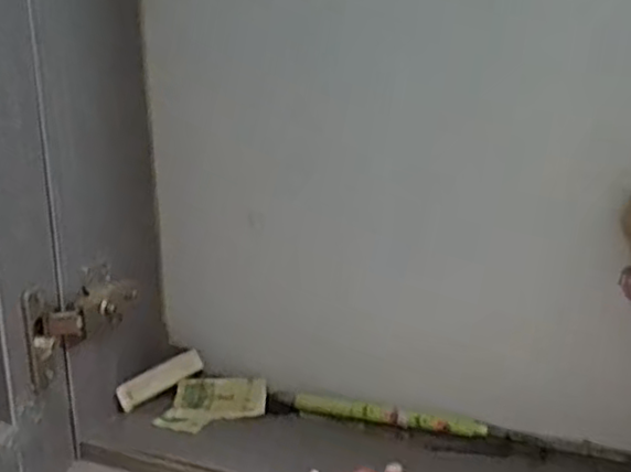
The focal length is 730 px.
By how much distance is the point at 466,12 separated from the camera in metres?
0.665

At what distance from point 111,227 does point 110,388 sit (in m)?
0.109

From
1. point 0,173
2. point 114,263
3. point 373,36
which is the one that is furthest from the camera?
point 373,36

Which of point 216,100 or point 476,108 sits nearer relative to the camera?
point 216,100

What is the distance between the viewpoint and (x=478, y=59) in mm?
684

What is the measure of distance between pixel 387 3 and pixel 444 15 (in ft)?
0.183

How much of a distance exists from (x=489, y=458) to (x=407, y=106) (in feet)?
1.166

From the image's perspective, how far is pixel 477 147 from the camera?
2.317 ft

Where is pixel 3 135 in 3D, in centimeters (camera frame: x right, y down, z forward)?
(-16.0, -5.2, 37.4)

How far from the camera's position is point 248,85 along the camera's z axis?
0.586 meters

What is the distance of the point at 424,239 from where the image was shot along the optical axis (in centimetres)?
71.2

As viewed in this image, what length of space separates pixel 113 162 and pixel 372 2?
0.285 m

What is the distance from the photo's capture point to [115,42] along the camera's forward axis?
18.50 inches

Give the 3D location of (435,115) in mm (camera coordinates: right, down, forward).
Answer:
(113, -114, 692)

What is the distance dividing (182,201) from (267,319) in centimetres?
13.3

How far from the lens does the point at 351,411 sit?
47.4cm

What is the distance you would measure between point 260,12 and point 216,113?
89 millimetres

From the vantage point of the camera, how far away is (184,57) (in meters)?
0.532

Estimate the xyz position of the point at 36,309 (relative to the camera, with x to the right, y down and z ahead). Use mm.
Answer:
(-157, 41, 411)

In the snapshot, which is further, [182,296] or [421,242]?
[421,242]

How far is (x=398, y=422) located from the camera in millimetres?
462

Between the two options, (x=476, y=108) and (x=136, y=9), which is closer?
(x=136, y=9)

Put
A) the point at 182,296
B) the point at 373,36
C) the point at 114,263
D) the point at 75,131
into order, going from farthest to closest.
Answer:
the point at 373,36 > the point at 182,296 > the point at 114,263 > the point at 75,131
